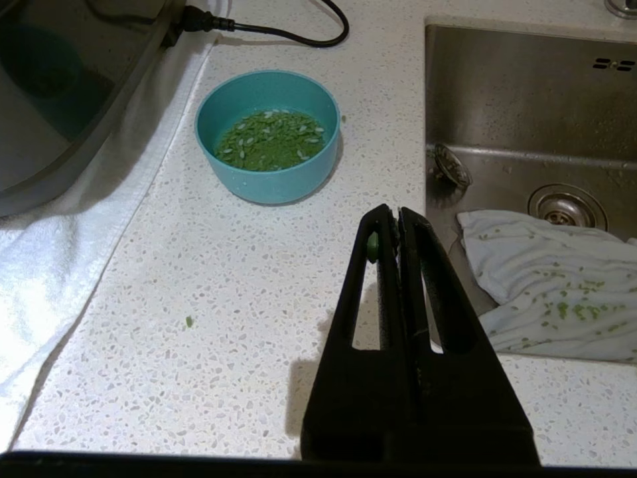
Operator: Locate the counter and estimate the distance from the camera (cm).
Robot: (227, 319), 28.9 cm
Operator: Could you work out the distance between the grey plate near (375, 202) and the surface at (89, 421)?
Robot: Not found.
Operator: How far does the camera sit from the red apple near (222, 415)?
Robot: Red apple not visible.
